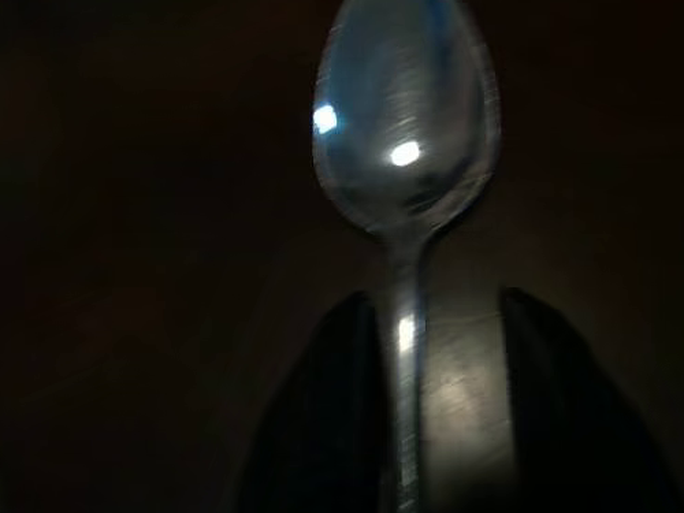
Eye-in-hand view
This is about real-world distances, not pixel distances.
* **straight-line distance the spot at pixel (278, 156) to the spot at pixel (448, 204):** 3.9 centimetres
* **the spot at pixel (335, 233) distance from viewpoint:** 11.4 centimetres
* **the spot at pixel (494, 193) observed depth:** 10.4 centimetres
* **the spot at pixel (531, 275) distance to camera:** 9.7 centimetres
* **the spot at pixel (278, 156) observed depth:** 12.2 centimetres
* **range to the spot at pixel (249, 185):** 12.1 centimetres
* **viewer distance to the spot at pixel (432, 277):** 10.5 centimetres
